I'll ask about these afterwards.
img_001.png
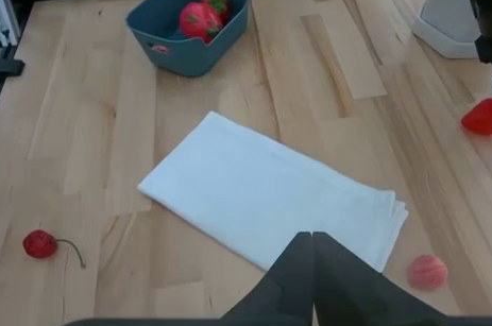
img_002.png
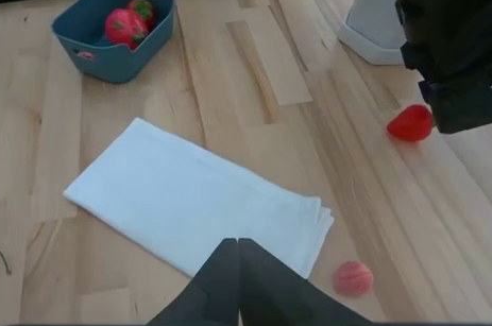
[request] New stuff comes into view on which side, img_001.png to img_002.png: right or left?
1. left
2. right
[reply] 2
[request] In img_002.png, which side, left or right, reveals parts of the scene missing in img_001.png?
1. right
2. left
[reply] 1
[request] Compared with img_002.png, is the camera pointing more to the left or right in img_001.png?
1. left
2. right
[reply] 1
